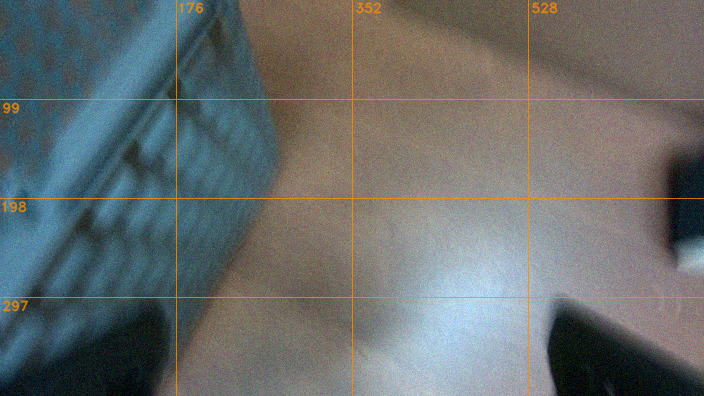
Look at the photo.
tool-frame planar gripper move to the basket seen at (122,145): 0.09 m left, 0.03 m up.
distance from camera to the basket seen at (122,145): 0.13 m.
